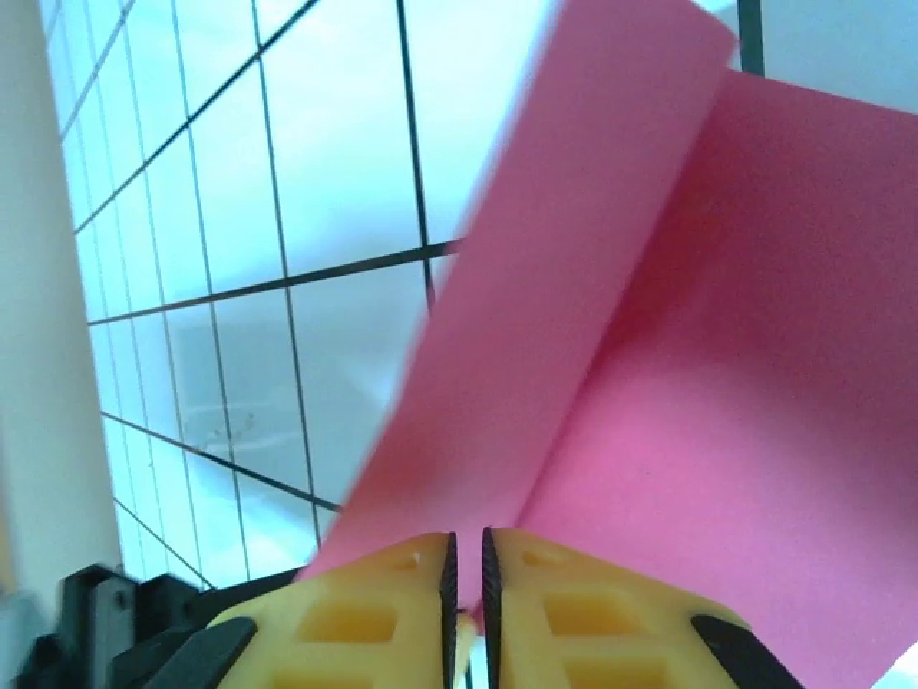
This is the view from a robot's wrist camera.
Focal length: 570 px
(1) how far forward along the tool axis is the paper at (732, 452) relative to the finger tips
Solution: 2.6 centimeters
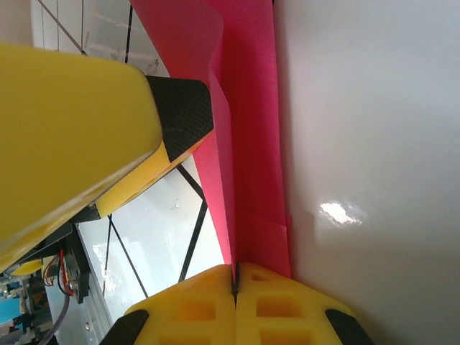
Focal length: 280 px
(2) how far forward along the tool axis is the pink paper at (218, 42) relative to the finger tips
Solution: 3.3 centimeters
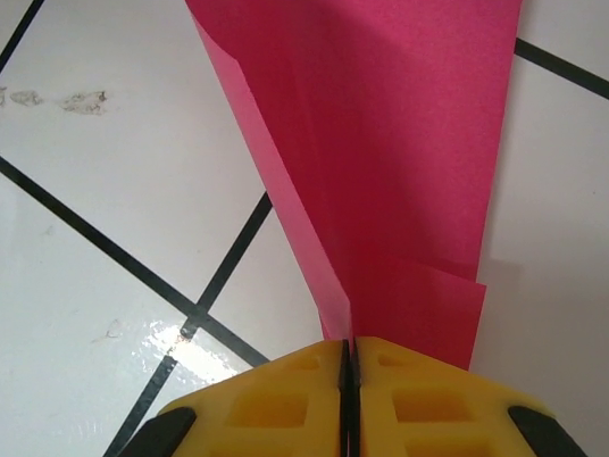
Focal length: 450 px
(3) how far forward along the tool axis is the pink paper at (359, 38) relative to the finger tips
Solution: 5.2 centimeters
